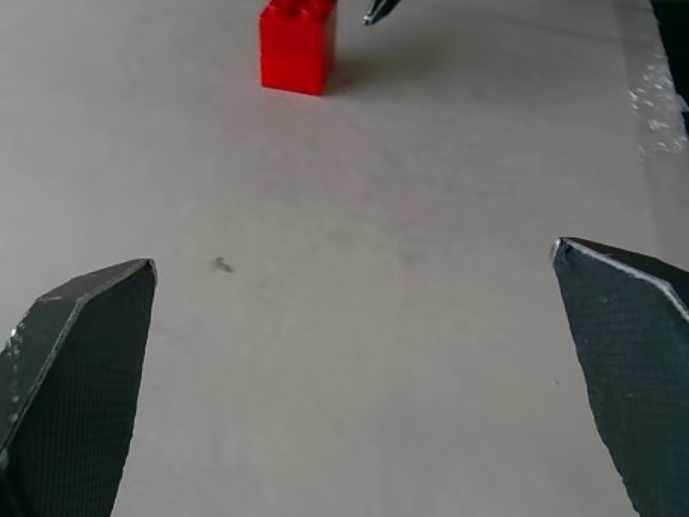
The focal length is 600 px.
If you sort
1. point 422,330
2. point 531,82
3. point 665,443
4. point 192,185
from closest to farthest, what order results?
point 665,443
point 422,330
point 192,185
point 531,82

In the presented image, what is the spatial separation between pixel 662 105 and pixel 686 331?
10.16 inches

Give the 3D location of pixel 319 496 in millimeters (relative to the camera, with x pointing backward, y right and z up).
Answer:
(-156, -7, -62)

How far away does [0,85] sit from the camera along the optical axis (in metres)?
0.273

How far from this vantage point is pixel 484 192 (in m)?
0.242

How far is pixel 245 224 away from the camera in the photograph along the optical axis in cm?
22.2

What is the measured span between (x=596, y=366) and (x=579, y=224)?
151 mm

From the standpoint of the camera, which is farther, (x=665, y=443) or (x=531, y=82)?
(x=531, y=82)

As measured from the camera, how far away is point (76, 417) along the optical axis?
69mm

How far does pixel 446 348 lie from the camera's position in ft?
0.625

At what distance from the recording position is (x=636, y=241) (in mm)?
228

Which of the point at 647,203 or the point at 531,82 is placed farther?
the point at 531,82

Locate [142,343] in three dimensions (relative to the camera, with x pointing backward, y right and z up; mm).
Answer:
(-96, -33, -14)

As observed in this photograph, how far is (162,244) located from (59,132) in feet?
0.286

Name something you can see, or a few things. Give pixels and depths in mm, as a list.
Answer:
- red cube (298,38): 267 mm

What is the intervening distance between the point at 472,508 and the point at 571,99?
0.680ft

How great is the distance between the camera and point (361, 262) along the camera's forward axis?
0.213 m

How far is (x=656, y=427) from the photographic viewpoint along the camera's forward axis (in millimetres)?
77
